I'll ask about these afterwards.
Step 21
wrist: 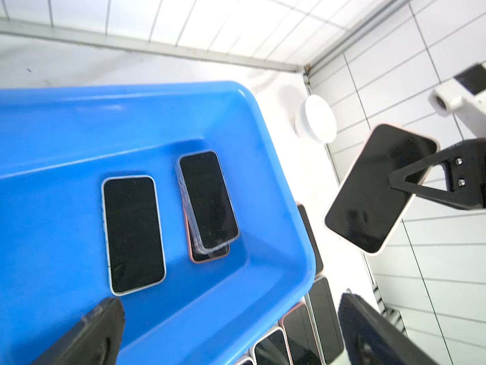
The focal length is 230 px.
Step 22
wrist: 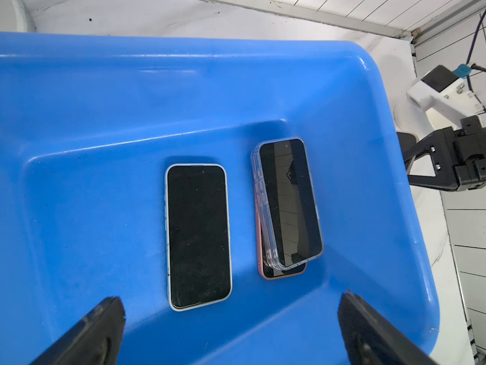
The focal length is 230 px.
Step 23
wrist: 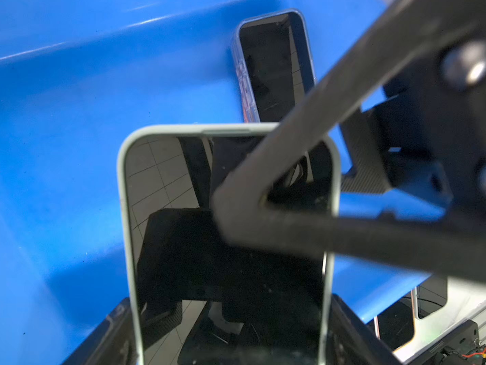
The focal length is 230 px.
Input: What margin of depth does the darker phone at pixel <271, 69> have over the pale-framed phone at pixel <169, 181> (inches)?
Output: My estimate is 5.8 in.
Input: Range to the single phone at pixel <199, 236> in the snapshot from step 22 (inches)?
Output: Its depth is about 10.5 in.
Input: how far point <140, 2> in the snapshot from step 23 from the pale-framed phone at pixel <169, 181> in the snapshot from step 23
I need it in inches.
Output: roughly 8.0 in
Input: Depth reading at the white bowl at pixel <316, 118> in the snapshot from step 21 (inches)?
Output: It's 23.5 in away.
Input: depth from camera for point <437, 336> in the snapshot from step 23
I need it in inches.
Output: I'd say 17.1 in.
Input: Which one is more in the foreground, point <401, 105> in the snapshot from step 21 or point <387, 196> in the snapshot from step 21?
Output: Point <387, 196> in the snapshot from step 21 is closer to the camera.
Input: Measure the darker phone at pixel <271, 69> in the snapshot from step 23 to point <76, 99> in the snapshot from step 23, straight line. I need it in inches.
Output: My estimate is 7.3 in.
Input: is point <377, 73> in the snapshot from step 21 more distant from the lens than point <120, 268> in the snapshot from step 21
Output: Yep
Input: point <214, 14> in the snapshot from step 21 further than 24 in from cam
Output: Nope
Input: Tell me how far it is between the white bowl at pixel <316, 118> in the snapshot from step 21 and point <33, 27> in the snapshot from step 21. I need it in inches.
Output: Just about 22.7 in.
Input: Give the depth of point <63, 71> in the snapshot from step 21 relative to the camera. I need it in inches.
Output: Estimated at 12.2 in.
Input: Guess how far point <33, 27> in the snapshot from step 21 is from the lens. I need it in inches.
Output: 11.8 in or so.
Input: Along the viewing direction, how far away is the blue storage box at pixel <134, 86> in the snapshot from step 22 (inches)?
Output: The blue storage box at pixel <134, 86> in the snapshot from step 22 sits about 6.5 in away.
